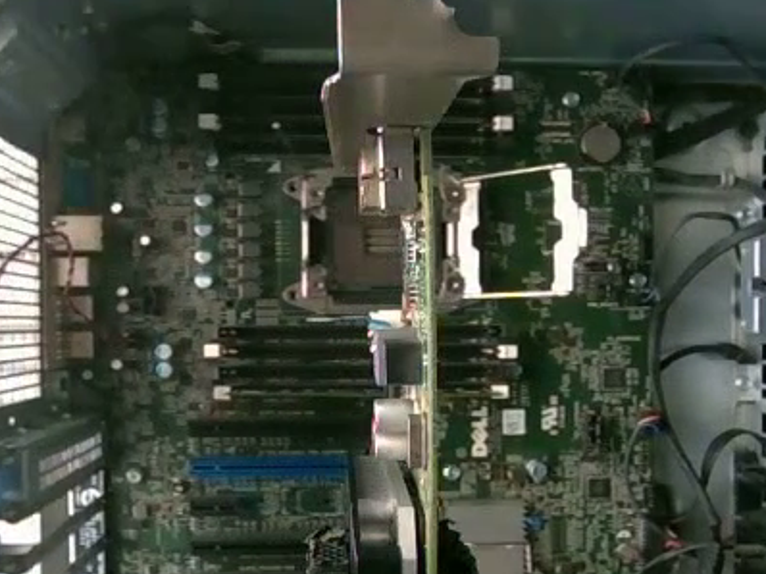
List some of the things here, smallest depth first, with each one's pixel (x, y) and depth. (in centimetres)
1. black RAM slot: [266, 368]; 38.6 cm
2. blue PCIe slot: [228, 469]; 38.7 cm
3. black RAM slot: [345, 349]; 38.9 cm
4. black RAM slot: [312, 332]; 39.0 cm
5. CPU socket: [351, 260]; 39.0 cm
6. black RAM slot: [301, 399]; 39.1 cm
7. black cable: [730, 351]; 40.8 cm

